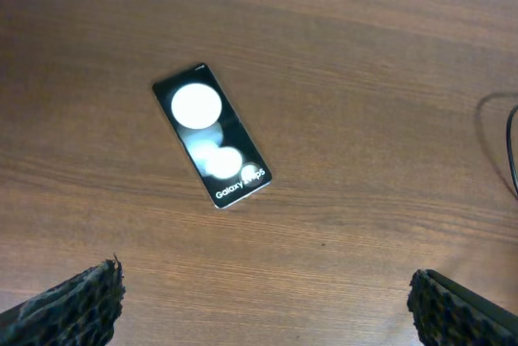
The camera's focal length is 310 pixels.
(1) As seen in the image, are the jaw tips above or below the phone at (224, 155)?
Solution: below
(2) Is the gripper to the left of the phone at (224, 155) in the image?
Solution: no
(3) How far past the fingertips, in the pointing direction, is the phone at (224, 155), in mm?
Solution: 254
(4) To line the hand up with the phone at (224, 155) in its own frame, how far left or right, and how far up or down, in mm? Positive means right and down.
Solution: (-54, 64)
